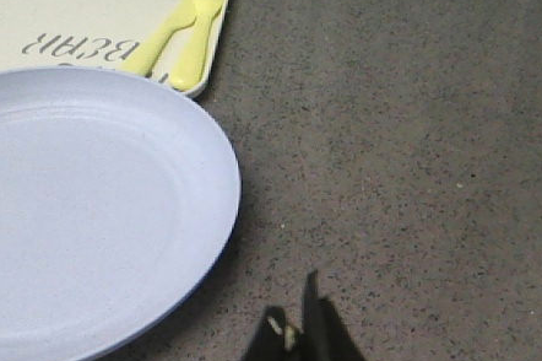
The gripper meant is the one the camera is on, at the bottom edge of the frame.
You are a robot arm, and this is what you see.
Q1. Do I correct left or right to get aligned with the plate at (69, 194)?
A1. left

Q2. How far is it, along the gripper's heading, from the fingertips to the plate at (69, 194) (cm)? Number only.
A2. 24.0

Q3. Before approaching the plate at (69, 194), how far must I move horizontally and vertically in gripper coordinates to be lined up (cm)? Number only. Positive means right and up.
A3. [-13.6, -6.2]

